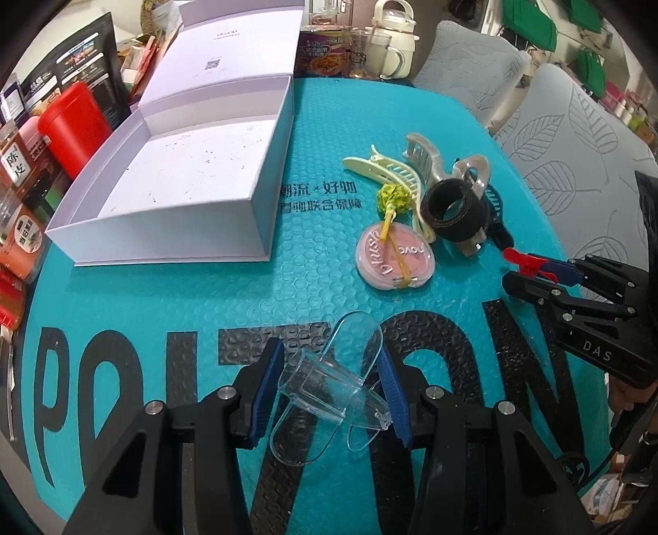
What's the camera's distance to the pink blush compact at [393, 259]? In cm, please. The camera is 16.1 centimeters from the pink blush compact at [393, 259].
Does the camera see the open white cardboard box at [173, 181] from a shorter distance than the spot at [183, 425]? no
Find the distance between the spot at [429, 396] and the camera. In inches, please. Around 2.9 inches.
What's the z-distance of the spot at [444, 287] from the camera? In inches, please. The depth is 6.5 inches.
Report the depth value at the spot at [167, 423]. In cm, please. It's about 6.0 centimeters away.
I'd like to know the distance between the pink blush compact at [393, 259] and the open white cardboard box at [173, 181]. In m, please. My estimate is 0.221 meters.
